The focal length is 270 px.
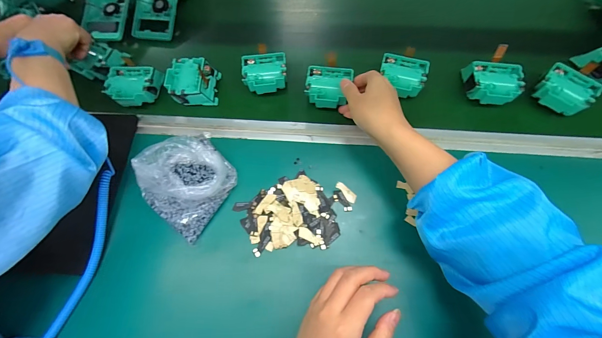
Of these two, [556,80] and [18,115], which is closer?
[18,115]

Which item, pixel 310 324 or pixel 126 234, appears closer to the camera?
pixel 310 324

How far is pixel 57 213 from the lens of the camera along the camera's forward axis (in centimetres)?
29.5

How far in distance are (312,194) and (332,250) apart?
8.3 centimetres

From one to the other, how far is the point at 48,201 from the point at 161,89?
268 mm

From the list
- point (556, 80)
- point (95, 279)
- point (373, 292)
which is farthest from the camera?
point (556, 80)

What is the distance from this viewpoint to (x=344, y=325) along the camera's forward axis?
25.3cm

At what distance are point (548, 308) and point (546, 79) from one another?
38.7 cm

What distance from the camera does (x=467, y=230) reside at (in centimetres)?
27.0

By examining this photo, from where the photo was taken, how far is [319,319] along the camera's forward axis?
10.44 inches

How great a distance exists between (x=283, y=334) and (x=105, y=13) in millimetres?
674

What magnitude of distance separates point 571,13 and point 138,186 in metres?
0.878

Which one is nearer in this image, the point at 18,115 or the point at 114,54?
the point at 18,115

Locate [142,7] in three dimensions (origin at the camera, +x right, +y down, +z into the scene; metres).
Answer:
(-0.324, -0.330, 0.549)

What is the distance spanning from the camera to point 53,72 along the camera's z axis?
1.164ft

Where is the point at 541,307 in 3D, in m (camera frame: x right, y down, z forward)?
(0.182, 0.105, 0.203)

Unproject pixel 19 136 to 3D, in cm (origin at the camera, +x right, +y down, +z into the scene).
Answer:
(-28.5, -3.2, 27.2)

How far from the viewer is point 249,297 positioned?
355 mm

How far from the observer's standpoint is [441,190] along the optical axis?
0.874 feet

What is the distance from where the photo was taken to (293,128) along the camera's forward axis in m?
0.450

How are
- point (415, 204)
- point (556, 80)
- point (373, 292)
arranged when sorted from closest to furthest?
point (373, 292) → point (415, 204) → point (556, 80)

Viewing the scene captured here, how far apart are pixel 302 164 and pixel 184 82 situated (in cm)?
24.9

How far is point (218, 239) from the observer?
14.95 inches
